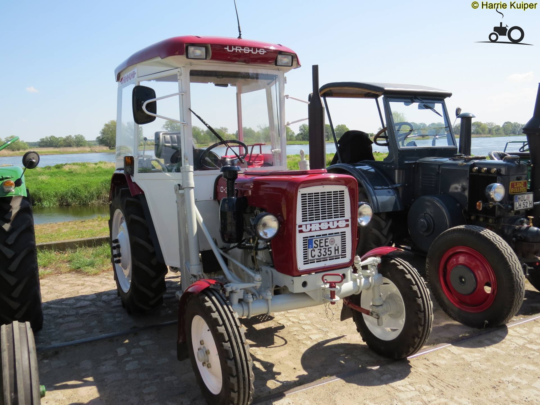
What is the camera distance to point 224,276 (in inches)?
169

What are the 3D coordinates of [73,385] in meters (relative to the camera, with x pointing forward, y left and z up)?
(2.99, 1.34, -1.25)

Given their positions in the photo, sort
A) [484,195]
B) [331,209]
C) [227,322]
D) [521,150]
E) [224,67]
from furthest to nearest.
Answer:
1. [521,150]
2. [484,195]
3. [224,67]
4. [331,209]
5. [227,322]

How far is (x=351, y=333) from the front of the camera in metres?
3.72

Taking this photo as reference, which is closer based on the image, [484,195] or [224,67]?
[224,67]

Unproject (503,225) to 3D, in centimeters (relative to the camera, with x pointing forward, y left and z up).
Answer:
(456, -244, -24)

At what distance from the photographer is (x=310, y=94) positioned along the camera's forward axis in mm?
3664

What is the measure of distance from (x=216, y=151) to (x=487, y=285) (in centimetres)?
266

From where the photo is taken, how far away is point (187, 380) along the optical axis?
2.99 meters

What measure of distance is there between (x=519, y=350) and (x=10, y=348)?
11.2ft

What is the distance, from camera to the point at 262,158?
3928mm

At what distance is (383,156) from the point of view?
6152 millimetres

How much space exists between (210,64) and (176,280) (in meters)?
2.98

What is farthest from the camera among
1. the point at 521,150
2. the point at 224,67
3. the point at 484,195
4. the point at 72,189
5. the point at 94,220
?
the point at 72,189

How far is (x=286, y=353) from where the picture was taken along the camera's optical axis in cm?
338

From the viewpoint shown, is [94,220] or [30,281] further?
[94,220]

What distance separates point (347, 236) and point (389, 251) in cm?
46

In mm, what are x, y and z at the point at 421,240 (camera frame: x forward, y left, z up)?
(5055, -1755, -444)

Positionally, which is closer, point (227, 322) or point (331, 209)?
point (227, 322)

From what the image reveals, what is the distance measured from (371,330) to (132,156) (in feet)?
8.39

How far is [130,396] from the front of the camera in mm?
2809

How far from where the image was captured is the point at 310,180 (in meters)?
2.74

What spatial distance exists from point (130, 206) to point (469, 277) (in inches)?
123
